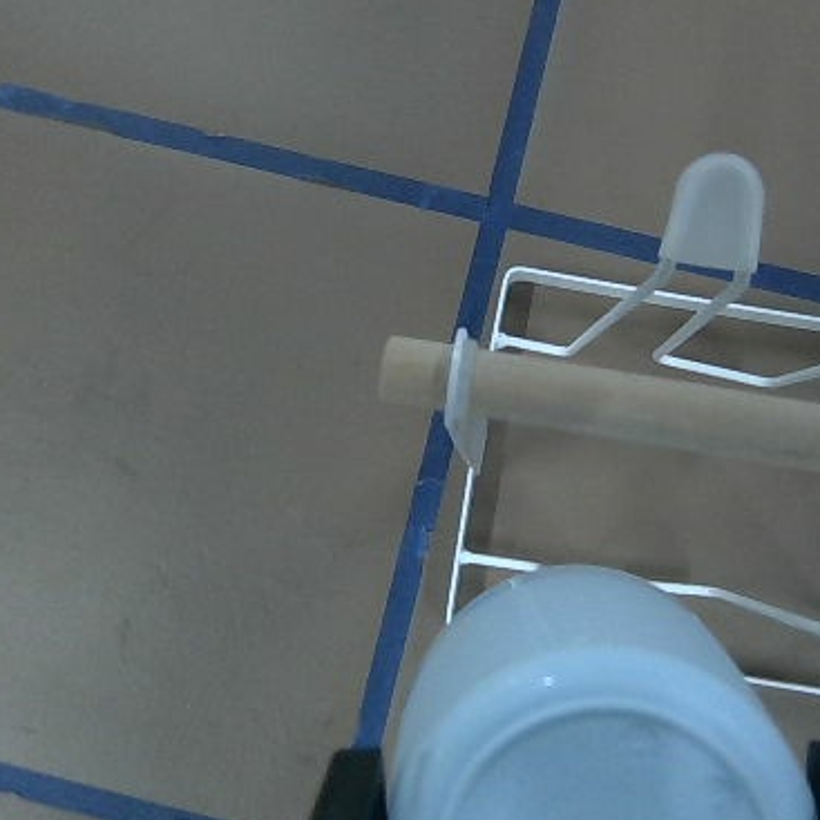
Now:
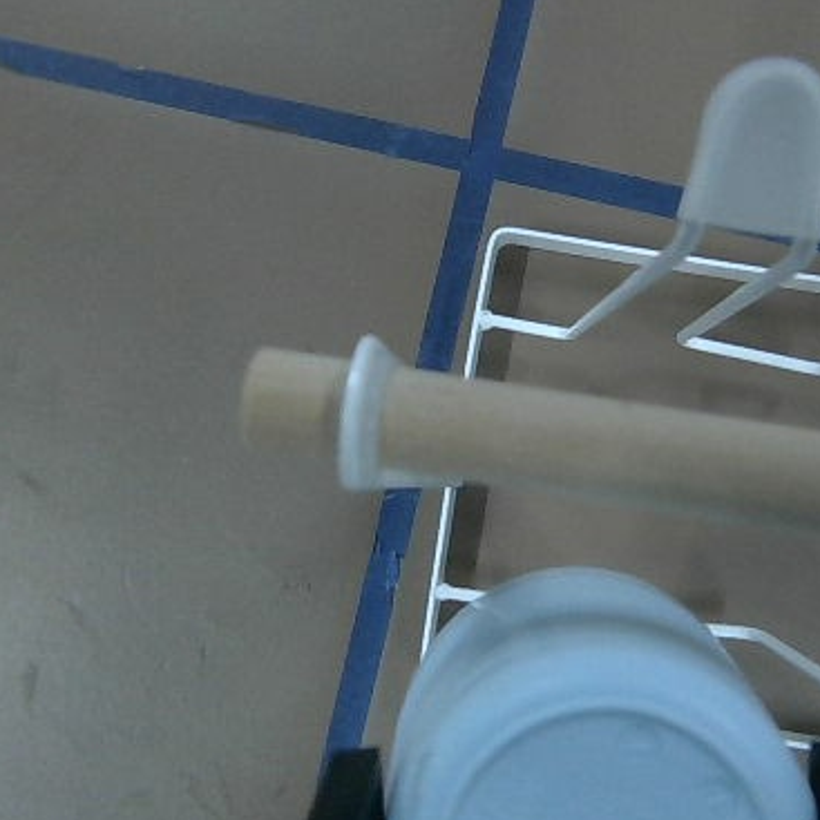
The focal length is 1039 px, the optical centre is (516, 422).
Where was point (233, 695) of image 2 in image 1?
[291, 643]
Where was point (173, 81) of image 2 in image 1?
[247, 146]
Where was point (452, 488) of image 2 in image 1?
[473, 473]
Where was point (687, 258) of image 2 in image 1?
[655, 292]
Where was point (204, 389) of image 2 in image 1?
[270, 394]
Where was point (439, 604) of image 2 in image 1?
[461, 567]
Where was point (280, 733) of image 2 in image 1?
[329, 674]
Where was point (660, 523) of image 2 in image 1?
[639, 504]
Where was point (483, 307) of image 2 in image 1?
[499, 330]
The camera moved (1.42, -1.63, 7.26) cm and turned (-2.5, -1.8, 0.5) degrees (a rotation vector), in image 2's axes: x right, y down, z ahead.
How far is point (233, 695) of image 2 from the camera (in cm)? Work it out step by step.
In image 1: (291, 643)
Lens distortion: small
Corrected for the turn = (291, 643) rotated by (2.5, 1.8, -0.5) degrees = (328, 597)
Disparity in y = 597 - 695 = -98 px
Pixels from centre = 597 - 422 = 175 px
Depth = (focal length * move down - pixels from centre * move ahead) / disparity = (1039 * (-1.63) - 175 * 7.26) / (-98) = (-1693.57 - 1270.5) / (-98) = -2964.07 / (-98) = 30.2 cm
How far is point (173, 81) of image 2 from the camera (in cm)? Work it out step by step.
In image 1: (247, 146)
Lens distortion: small
Corrected for the turn = (247, 146) rotated by (2.5, 1.8, -0.5) degrees = (276, 101)
Disparity in x = 276 - 173 = 103 px
Pixels from centre = 276 - 516 = -240 px
Depth = (focal length * move right - pixels from centre * move ahead) / disparity = (1039 * 1.42 - (-240) * 7.26) / 103 = (1475.38 - (-1742.4)) / 103 = 3217.78 / 103 = 31.2 cm
